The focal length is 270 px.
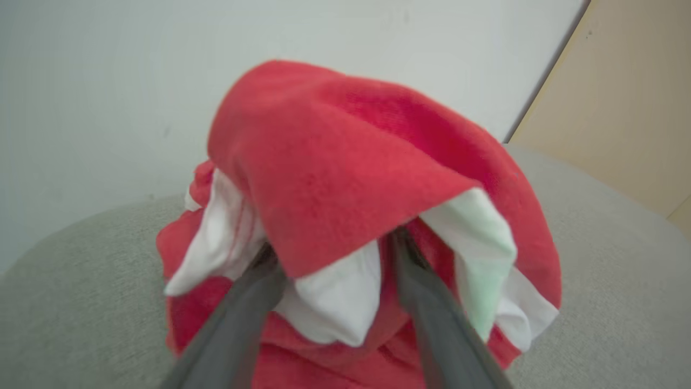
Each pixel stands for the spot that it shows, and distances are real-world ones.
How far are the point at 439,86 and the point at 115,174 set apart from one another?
57.7 cm

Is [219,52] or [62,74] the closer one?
[62,74]

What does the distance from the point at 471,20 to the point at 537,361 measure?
577mm

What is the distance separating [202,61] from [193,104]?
0.165 ft

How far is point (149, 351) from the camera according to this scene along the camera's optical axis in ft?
0.417

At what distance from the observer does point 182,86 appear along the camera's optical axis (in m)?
0.300

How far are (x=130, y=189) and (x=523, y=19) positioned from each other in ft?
2.595

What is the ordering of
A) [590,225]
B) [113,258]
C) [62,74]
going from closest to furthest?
[113,258] → [62,74] → [590,225]

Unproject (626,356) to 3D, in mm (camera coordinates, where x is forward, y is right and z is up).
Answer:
(165, 191, -95)

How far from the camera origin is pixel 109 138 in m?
0.288

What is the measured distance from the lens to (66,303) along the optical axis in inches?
5.66

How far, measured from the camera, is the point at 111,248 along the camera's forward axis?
17.0cm

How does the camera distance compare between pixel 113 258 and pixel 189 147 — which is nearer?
pixel 113 258

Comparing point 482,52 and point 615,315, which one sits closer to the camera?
point 615,315

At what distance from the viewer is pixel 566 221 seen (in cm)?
29.9

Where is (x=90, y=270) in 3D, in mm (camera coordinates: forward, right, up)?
(158, -158, -34)

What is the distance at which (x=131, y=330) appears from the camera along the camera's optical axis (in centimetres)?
13.3

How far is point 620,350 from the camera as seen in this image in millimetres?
168

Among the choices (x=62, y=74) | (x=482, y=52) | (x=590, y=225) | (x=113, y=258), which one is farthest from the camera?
(x=482, y=52)

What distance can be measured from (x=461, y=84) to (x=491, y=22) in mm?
122

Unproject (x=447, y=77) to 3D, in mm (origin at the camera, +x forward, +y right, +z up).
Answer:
(547, 216, 292)

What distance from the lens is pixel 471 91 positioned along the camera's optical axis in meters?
0.609

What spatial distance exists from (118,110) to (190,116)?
2.86 inches
